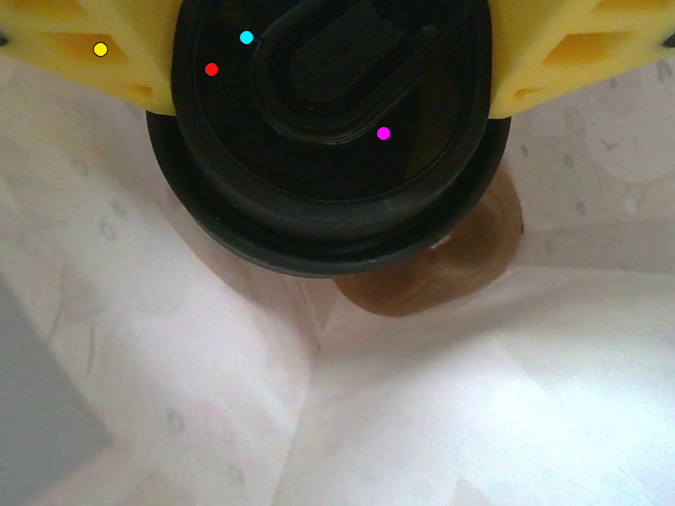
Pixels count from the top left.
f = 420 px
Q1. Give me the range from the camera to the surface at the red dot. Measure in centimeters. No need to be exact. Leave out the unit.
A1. 9

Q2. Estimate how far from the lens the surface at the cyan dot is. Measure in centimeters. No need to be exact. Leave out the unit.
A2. 9

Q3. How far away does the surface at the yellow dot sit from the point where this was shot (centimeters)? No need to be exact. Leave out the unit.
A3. 7

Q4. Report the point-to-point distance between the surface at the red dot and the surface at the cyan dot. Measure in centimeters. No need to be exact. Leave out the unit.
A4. 1

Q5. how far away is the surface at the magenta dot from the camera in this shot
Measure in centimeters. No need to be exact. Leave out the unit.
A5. 9

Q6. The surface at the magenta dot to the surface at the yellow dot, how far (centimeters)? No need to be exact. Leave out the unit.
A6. 5

